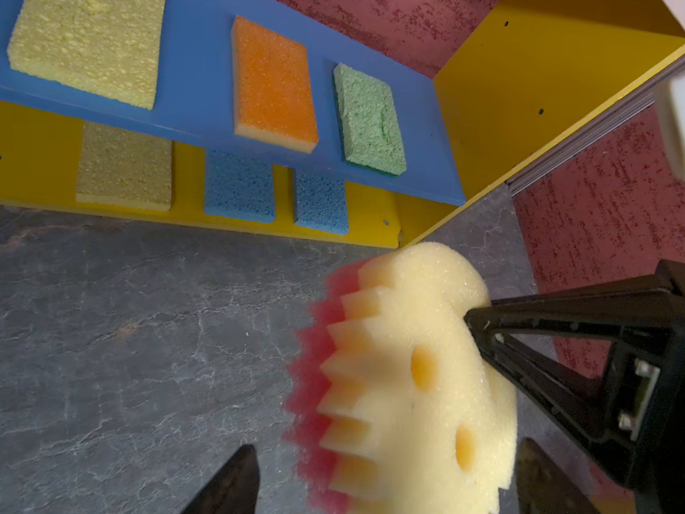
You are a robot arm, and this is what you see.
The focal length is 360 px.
The estimated depth of the spot at pixel <462, 489> from the camera is 11.7 centimetres.
The estimated depth of the spot at pixel <464, 508> from the camera is 11.6 centimetres.
The estimated depth of the spot at pixel <198, 337> from the camera is 38.9 centimetres.
The estimated depth of the spot at pixel <168, 242> from the camera is 40.9 centimetres.
The estimated depth of the spot at pixel <372, 339> from the camera is 10.6 centimetres.
